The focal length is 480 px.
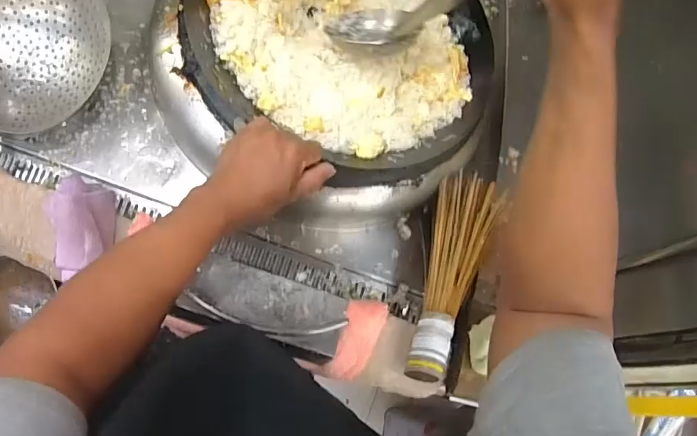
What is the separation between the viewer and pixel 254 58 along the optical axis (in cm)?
59.6

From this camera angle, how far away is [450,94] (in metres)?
0.650

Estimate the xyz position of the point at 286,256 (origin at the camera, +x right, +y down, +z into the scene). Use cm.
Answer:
(-8.7, 5.4, 67.7)

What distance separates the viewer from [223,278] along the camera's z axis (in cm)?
57.8

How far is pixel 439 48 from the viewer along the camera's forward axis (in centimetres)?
65.8

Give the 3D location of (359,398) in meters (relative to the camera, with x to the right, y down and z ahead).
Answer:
(0.054, 0.527, 1.360)

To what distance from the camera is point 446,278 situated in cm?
64.4

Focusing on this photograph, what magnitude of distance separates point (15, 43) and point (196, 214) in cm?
46.4

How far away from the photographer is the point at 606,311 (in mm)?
329

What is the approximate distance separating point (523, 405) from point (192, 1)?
0.570 m

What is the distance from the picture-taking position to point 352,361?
60.9 cm

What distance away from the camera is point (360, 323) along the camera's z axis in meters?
0.616

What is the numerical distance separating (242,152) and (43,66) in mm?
400

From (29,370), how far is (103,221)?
0.903ft

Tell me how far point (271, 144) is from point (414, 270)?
34.3cm

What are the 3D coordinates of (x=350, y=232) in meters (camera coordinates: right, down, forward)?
(0.003, 0.021, 0.713)

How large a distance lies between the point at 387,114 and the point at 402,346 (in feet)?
1.019

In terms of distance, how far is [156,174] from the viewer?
63.8 centimetres
